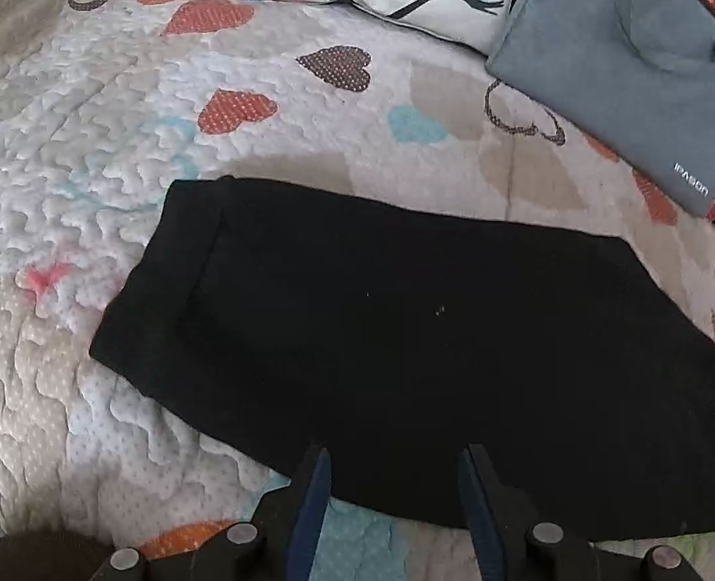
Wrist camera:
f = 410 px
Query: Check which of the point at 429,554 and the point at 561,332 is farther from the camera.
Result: the point at 561,332
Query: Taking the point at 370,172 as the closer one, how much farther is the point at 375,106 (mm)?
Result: 44 mm
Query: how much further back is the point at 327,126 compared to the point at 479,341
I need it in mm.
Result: 82 mm
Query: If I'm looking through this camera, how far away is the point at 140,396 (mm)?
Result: 155 mm
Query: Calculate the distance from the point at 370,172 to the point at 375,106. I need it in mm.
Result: 87 mm
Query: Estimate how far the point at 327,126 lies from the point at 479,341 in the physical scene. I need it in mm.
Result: 196 mm
